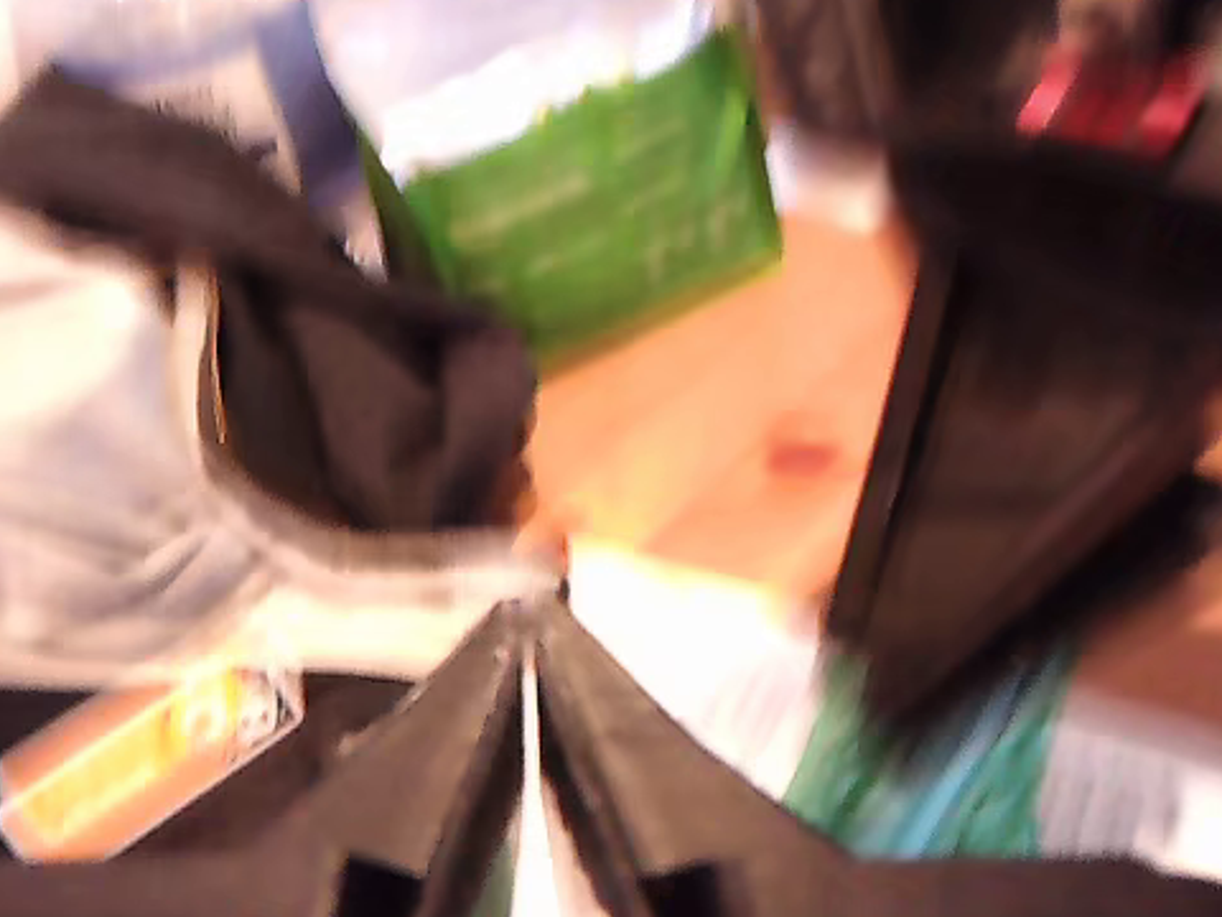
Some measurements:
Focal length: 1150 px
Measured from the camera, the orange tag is 40cm away.
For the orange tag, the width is 5cm.
